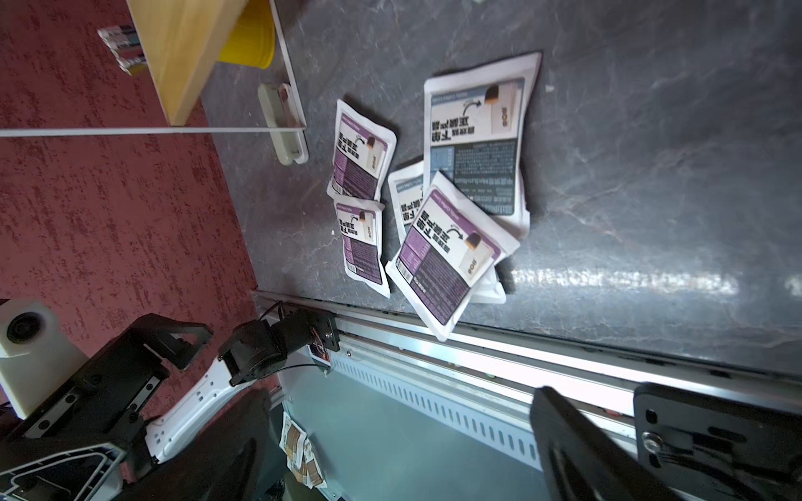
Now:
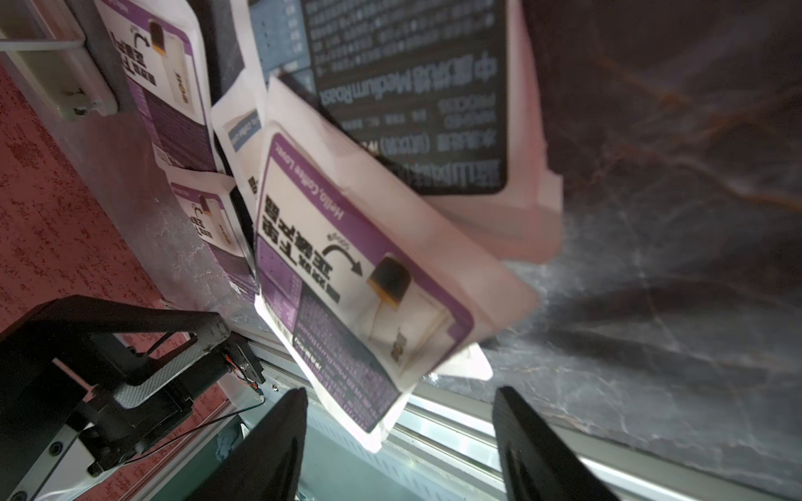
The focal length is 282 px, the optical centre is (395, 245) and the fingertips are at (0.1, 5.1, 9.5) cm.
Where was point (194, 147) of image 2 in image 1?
[365, 187]
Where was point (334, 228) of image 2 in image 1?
[454, 222]
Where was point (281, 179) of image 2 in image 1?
[433, 205]
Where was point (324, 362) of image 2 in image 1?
[429, 287]
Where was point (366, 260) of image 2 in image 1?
[465, 233]
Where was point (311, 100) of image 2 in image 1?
[451, 180]
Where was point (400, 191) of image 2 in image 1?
[480, 211]
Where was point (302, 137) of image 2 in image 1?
[446, 191]
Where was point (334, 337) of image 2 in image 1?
[440, 271]
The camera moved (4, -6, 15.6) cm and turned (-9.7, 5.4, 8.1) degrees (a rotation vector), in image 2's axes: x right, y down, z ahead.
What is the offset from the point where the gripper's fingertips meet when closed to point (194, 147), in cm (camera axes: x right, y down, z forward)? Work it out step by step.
Match in image 1: (365, 187)
Lens distortion: small
Corrected for the turn = (365, 187) rotated by (9.7, -5.4, -8.1) degrees = (324, 141)
Disparity in x = 324 - 194 = 130 px
Pixels from centre = 324 - 395 = -71 px
Depth = (focal length * move right - pixels from centre * move ahead) / disparity = (282 * 4 - (-71) * 15.6) / 130 = (1128 - (-1107.6)) / 130 = 2235.6 / 130 = 17.2 cm
Right of the camera ≈ -12.3 cm
Down from the camera ≈ -5.6 cm
Offset = (right, down, depth) - fingertips = (-12.3, -5.6, 17.2) - (0.1, 5.1, 9.5) = (-12.4, -10.7, 7.7) cm
Would closing now pinch that exact spot? no
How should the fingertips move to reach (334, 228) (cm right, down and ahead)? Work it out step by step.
Match in image 1: (454, 222)
Lens distortion: small
Corrected for the turn = (454, 222) rotated by (9.7, -5.4, -8.1) degrees = (421, 167)
Disparity in x = 421 - 334 = 87 px
Pixels from centre = 421 - 395 = 26 px
Depth = (focal length * move right - pixels from centre * move ahead) / disparity = (282 * 4 - 26 * 15.6) / 87 = (1128 - 405.6) / 87 = 722.4 / 87 = 8.3 cm
Right of the camera = (x - centre x) * depth / focal length = (334 - 395) * 8.3 / 282 = -1.8 cm
Down from the camera = (y - centre y) * depth / focal length = (228 - 245) * 8.3 / 282 = -0.5 cm
Offset = (right, down, depth) - fingertips = (-1.8, -0.5, 8.3) - (0.1, 5.1, 9.5) = (-1.9, -5.6, -1.2) cm
Would closing now pinch that exact spot? no
